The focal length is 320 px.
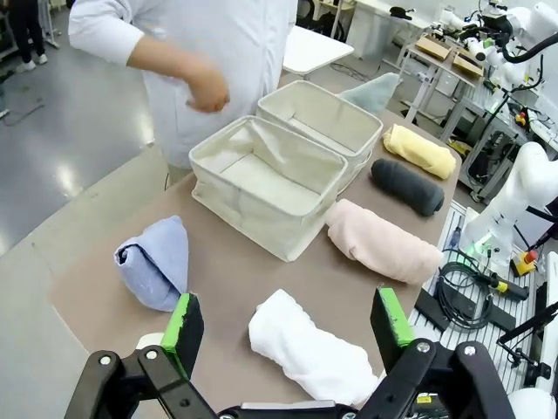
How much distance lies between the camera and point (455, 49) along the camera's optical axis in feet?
7.354

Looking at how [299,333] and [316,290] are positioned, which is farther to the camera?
[316,290]

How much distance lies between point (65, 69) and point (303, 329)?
3636mm

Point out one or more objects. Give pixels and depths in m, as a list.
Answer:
- blue triangle (157, 263): 0.443 m
- white roll (314, 354): 0.457 m

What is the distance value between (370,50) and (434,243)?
12.896 feet

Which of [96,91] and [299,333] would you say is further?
[96,91]

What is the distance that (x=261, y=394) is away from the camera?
0.465 metres

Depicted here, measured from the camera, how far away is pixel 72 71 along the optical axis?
2.617m

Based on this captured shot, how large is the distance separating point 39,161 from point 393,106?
348.6 cm

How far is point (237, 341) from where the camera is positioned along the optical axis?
517mm

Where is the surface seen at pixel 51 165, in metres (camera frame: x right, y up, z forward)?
(-1.582, 0.336, 1.798)

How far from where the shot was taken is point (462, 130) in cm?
276.3

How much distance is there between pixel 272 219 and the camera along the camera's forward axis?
1.881 feet

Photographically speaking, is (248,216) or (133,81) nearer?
(248,216)

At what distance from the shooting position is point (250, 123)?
73.7 centimetres

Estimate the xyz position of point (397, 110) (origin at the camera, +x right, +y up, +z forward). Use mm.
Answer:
(1330, 1150, 3234)

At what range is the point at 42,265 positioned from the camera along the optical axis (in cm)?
134.9

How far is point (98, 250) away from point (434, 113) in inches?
150.69
